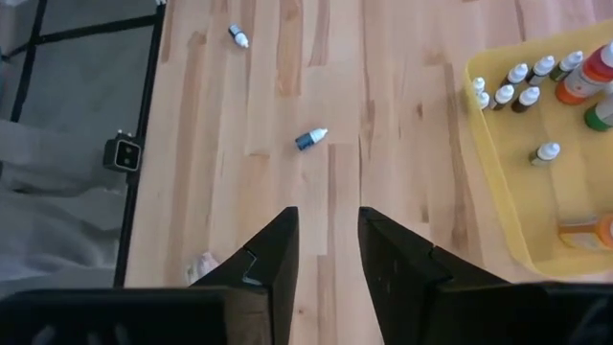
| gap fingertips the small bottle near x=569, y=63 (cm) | 42 |
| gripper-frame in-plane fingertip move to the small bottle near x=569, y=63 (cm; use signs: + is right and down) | [30, -4] |
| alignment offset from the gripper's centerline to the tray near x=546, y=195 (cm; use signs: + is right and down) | [28, 10] |
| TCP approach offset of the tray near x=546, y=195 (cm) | 24 |
